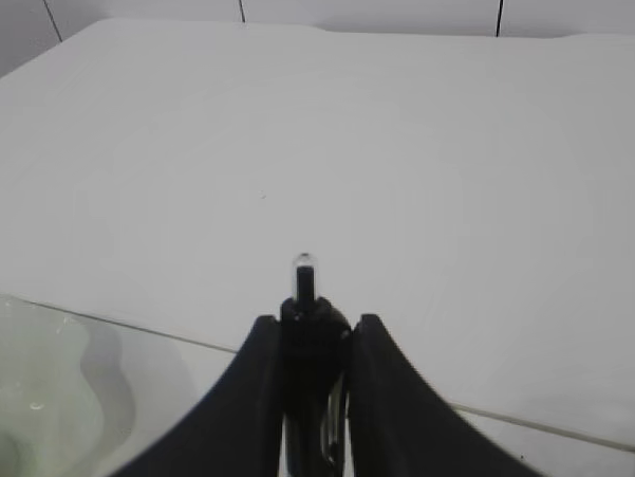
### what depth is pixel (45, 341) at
33.5cm

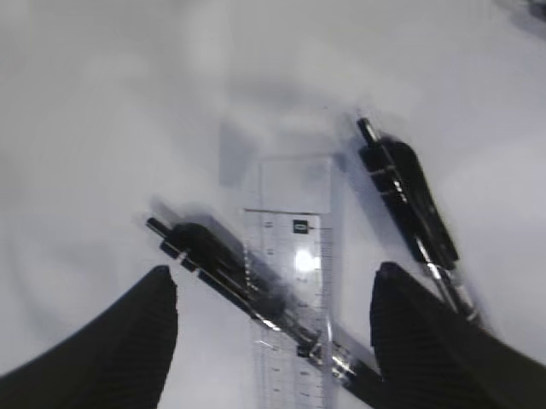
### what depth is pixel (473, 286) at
15.1cm

